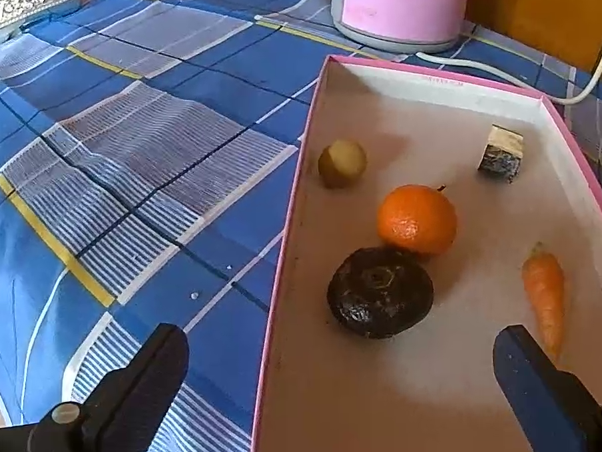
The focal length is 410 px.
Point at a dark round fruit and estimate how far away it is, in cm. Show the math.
Location: (380, 292)
Endpoints: (332, 314), (424, 268)
Apparent size = sqrt((424 - 332)^2 + (314 - 268)^2) = 103 px
Real size: about 4.4 cm
Distance = focal length * real size / apparent size = 410 * 4.4 / 103 = 17.5 cm
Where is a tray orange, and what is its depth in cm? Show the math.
Location: (417, 219)
Endpoints: (376, 214), (456, 227)
Apparent size = sqrt((456 - 376)^2 + (227 - 214)^2) = 81 px
Real size: about 3.8 cm
Distance = focal length * real size / apparent size = 410 * 3.8 / 81 = 19.2 cm
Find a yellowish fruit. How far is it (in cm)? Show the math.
Location: (341, 163)
Endpoints: (317, 164), (367, 164)
Apparent size = 367 - 317 = 50 px
Real size: about 2.8 cm
Distance = focal length * real size / apparent size = 410 * 2.8 / 50 = 23.0 cm
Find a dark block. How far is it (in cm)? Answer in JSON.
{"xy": [501, 153], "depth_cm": 23.9}
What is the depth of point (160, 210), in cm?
21.2
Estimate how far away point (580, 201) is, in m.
0.238
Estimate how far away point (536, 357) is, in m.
0.090
